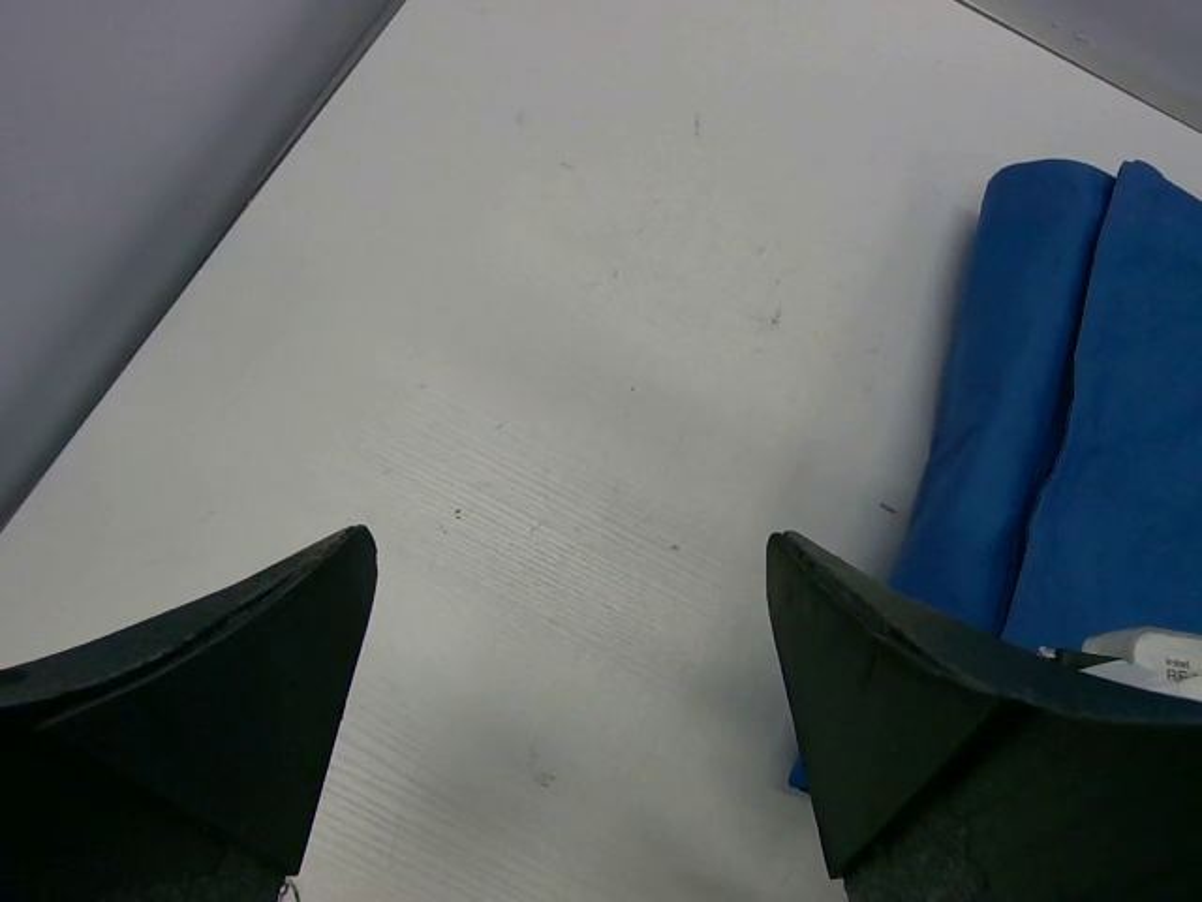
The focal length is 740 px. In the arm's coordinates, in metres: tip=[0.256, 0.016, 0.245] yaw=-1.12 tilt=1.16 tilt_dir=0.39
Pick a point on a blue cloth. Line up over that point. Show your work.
Blue cloth: pixel (1112, 562)
Spot straight below the gripper: (528, 616)
Gap right in the picture ≈ 0.270 m
Gap up in the picture ≈ 0.025 m
Picture right, in the arm's axes = (cos(yaw), sin(yaw)) = (cos(-1.12), sin(-1.12)) = (0.436, -0.900)
Picture up, in the arm's axes = (-sin(yaw), cos(yaw)) = (0.900, 0.436)
Move = gap right * picture right + gap up * picture up = 0.270 * (0.436, -0.900) + 0.025 * (0.900, 0.436) = (0.140, -0.232) m
Goal = tip + move = (0.256, 0.016) + (0.140, -0.232) = (0.396, -0.216) m
Distance to move = sqrt(0.140^2 + (-0.232)^2) = 0.271 m
Already lined up (within 0.02 m)? 0.271 >= 0.02, so no
